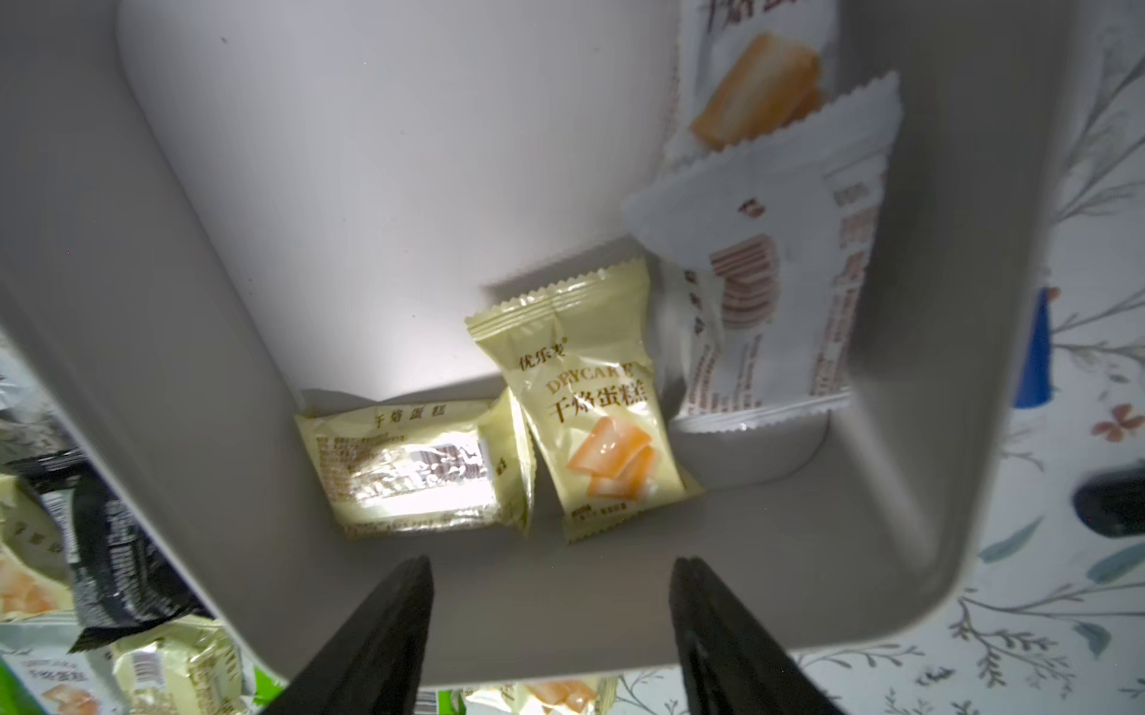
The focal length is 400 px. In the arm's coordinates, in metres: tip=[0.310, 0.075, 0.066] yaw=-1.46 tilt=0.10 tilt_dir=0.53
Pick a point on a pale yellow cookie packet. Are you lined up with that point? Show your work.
Pale yellow cookie packet: pixel (562, 338)
Going straight down, the gripper lands at: (563, 470)
Error right in the image: about -0.001 m
Error up in the image: about 0.043 m
Image right, in the arm's axes = (cos(yaw), sin(yaw)) = (cos(-1.46), sin(-1.46)) = (0.111, -0.994)
Image up, in the arm's axes = (-sin(yaw), cos(yaw)) = (0.994, 0.111)
Move = error right * image right + error up * image up = -0.001 * (0.111, -0.994) + 0.043 * (0.994, 0.111) = (0.043, 0.006) m
New position = tip + move = (0.310, 0.075) + (0.043, 0.006) = (0.353, 0.081) m
Distance to move = sqrt(0.043^2 + 0.006^2) = 0.043 m
Lined up (within 0.02 m)? 0.043 >= 0.02, so no
